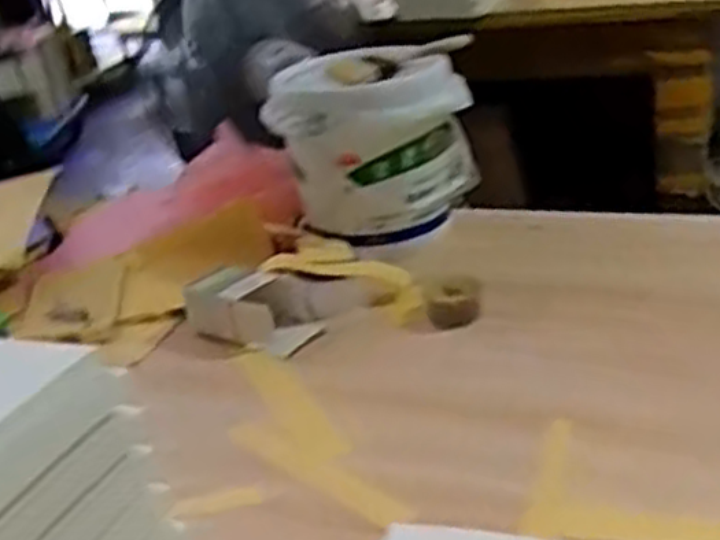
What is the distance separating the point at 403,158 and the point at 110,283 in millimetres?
449

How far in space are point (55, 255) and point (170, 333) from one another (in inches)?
15.04

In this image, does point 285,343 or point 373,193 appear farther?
point 373,193

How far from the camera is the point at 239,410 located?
3.590ft

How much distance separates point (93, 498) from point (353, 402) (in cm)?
45.0

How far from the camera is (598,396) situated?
103.8 centimetres

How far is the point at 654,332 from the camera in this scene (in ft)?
3.85

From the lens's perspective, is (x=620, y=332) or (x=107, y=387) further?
(x=620, y=332)

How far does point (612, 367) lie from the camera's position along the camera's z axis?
1099 millimetres

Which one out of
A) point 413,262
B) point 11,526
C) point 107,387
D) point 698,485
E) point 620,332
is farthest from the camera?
point 413,262

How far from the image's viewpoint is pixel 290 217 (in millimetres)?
1444

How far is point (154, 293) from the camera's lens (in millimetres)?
1341

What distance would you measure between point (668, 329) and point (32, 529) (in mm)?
809

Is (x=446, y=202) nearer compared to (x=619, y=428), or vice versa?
(x=619, y=428)

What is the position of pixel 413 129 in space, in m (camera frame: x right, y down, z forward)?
(0.074, -0.195, 1.328)

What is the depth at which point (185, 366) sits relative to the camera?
120.9 centimetres

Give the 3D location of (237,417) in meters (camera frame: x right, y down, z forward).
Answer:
(-0.135, 0.164, 1.081)

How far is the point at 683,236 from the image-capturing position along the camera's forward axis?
1349 mm

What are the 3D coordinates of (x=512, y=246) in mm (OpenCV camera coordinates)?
(224, -35, 1399)

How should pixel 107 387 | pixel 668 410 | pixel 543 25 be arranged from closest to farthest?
pixel 107 387, pixel 668 410, pixel 543 25

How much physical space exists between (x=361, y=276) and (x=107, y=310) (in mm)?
360

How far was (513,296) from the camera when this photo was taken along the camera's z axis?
1.27 meters

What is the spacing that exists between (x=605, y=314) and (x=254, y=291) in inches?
17.82
